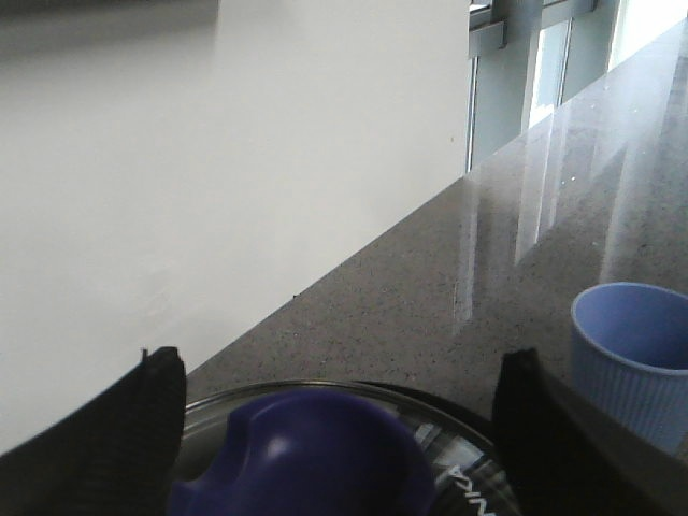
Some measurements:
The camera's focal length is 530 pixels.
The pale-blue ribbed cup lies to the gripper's right.
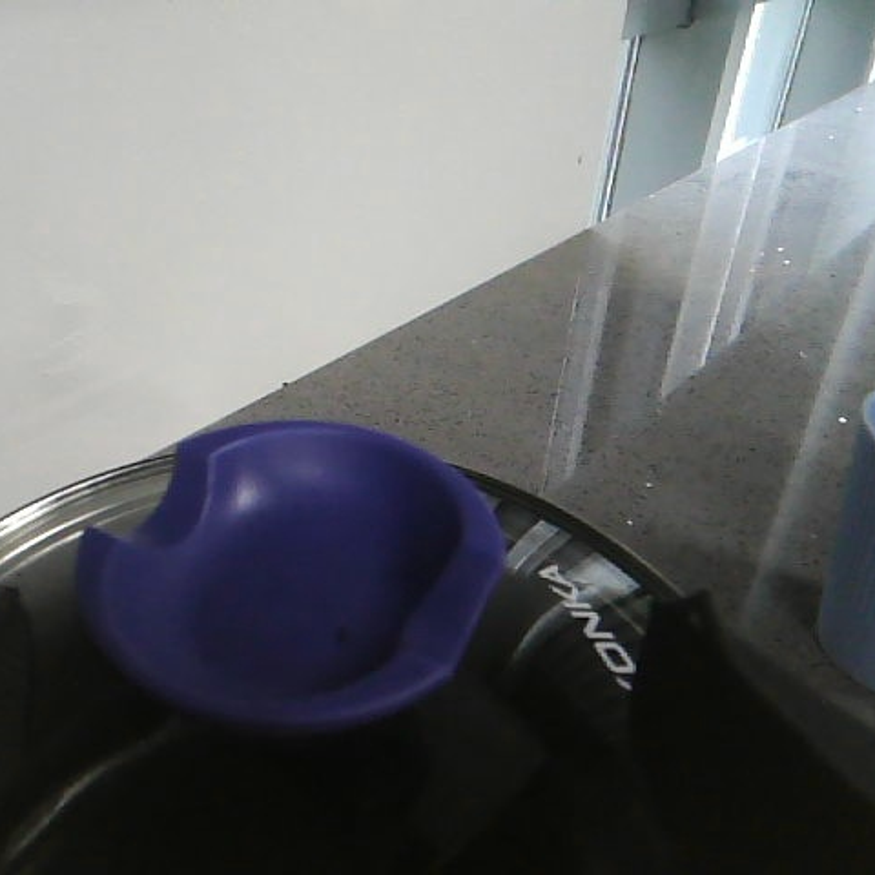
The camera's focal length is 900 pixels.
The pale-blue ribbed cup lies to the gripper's right.
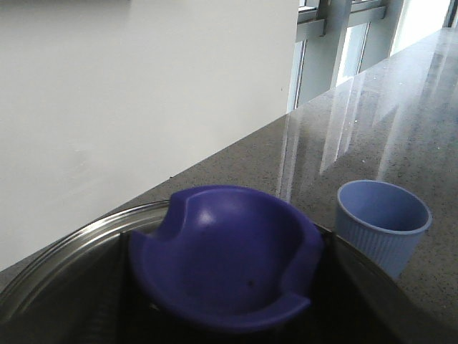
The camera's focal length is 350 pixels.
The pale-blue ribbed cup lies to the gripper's right.
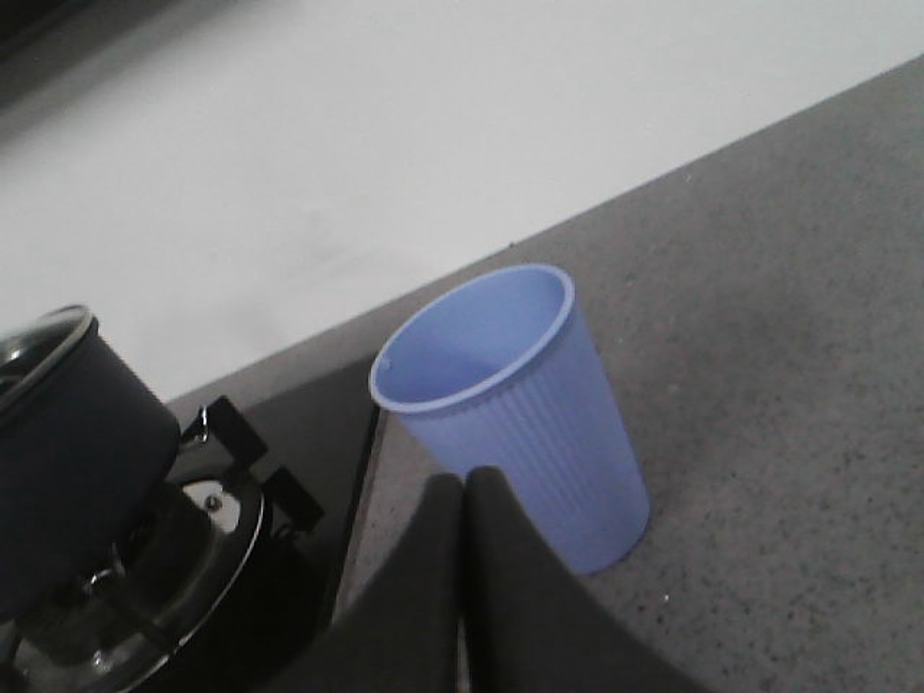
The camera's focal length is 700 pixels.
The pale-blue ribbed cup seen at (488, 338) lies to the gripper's right.
